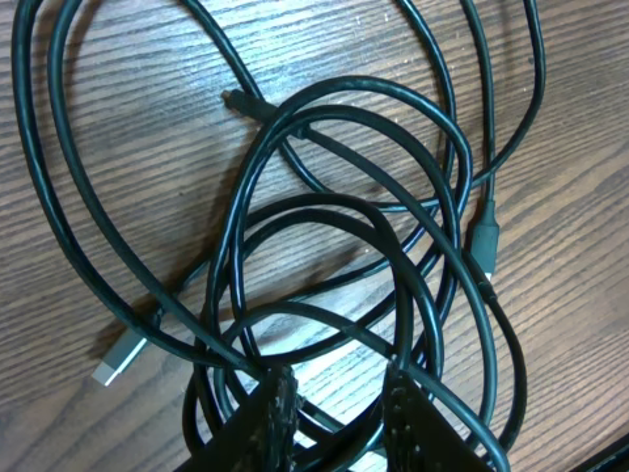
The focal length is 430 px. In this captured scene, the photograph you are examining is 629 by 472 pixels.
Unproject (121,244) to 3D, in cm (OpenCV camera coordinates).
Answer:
(-6.8, 0.3, 15.5)

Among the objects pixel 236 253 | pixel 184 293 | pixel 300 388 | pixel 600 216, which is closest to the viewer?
pixel 236 253

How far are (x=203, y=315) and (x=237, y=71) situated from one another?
94 millimetres

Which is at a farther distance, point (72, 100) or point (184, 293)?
point (184, 293)

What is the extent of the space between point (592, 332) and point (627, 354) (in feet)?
0.128

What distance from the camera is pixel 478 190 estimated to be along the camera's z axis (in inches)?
8.16

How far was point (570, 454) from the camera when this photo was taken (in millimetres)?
268

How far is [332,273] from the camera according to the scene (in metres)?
0.198

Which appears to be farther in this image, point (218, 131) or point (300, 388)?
point (300, 388)

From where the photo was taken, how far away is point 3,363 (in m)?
0.173

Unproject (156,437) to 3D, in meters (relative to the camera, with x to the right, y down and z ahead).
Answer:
(-0.070, 0.090, 0.195)

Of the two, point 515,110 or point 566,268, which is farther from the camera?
point 566,268

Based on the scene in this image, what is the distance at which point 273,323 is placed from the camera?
197 millimetres

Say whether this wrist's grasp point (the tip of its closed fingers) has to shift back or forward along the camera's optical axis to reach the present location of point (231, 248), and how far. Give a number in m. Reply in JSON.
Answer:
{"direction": "forward", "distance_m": 0.062}

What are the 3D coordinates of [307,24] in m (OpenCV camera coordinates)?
(-0.003, -0.085, 0.172)

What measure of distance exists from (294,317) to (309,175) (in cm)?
6.6

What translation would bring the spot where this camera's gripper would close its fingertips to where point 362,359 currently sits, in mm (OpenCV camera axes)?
(18, 28, 118)

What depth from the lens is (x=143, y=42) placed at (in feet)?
0.525

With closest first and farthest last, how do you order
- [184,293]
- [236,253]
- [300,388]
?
[236,253] < [184,293] < [300,388]

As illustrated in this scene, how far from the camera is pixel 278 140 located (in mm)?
160

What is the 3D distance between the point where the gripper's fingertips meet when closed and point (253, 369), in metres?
0.058

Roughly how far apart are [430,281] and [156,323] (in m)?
0.128

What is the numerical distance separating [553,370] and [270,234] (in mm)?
196

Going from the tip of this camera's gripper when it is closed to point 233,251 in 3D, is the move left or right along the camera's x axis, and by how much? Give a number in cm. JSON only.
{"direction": "left", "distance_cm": 3.5}

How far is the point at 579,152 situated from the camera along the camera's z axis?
21.8 cm

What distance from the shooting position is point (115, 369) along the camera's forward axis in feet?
0.570

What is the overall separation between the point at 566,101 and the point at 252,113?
6.32 inches
